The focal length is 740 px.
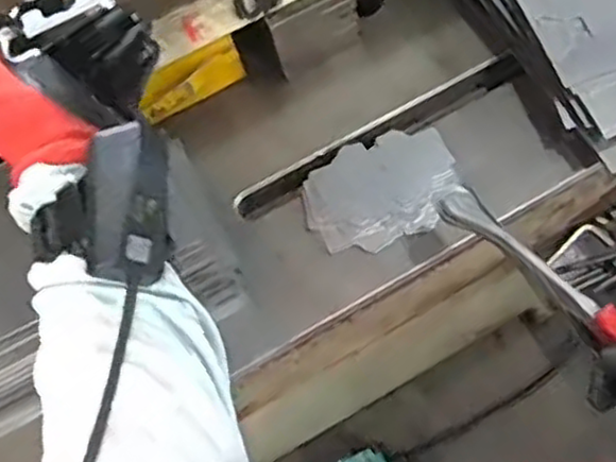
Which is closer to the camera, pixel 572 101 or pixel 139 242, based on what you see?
pixel 139 242

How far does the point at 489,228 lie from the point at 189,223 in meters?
0.237

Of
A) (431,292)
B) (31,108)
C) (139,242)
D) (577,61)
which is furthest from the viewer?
(431,292)

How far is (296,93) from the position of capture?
656 mm

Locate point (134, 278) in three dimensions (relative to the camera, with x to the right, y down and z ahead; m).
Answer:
(-0.075, 0.020, 0.337)

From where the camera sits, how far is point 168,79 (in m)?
0.611

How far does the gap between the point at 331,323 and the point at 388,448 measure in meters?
0.872

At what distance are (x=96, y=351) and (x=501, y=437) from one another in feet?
3.834

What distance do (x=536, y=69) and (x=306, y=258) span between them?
239 mm

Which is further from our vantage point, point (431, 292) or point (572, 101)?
point (431, 292)

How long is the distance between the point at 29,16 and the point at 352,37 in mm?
305

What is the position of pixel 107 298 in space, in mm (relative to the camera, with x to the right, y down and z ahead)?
(-89, 30, 348)

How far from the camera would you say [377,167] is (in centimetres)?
59.8

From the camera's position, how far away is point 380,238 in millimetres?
586

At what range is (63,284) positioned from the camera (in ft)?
1.175

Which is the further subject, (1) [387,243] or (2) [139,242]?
(1) [387,243]

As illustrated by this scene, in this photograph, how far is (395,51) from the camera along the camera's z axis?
0.670 metres

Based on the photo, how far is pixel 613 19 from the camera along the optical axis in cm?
55.6

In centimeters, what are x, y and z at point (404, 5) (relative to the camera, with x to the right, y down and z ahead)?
(8.8, -20.5, 65.8)

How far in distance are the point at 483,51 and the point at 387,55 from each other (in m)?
0.089

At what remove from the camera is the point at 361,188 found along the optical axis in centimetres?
59.4

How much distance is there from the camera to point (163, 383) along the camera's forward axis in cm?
34.2

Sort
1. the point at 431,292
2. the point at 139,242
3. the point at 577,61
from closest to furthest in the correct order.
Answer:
the point at 139,242 < the point at 577,61 < the point at 431,292
